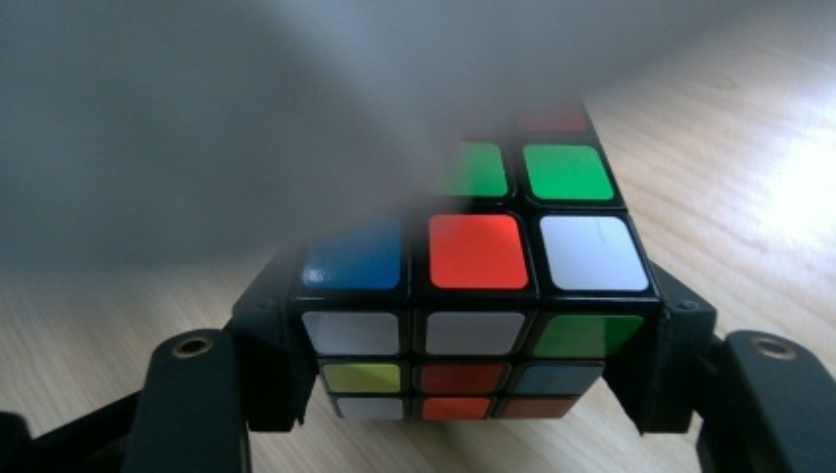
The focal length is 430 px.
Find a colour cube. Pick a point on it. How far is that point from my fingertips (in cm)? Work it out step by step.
Where the fingertips would meet: pixel (450, 269), depth ≈ 11.2 cm
Colour cube: pixel (468, 308), depth ≈ 6.6 cm
Forward = object depth - fingertip depth = 6.6 - 11.2 = -4.6 cm
Right of the fingertips ≈ -0.1 cm
Down from the fingertips ≈ 0.3 cm
Straight-line distance = sqrt(forward^2 + right^2 + down^2) = sqrt((-4.6)^2 + (-0.1)^2 + 0.3^2) = 4.6 cm
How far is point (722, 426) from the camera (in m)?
0.061
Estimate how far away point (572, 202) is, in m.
0.077
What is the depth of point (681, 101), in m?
0.211
